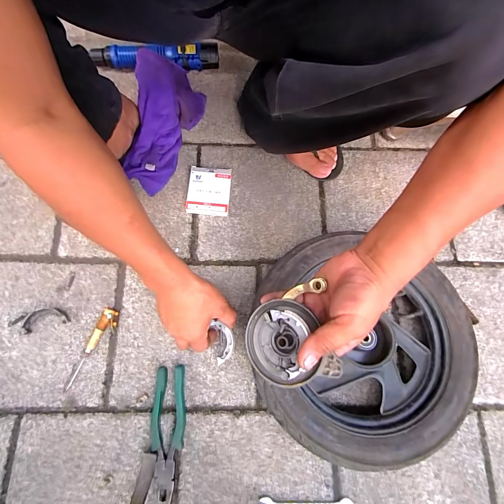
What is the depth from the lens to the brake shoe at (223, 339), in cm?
48.3
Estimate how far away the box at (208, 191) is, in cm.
56.0
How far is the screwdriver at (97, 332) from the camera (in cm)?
48.6
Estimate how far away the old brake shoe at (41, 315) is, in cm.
48.7
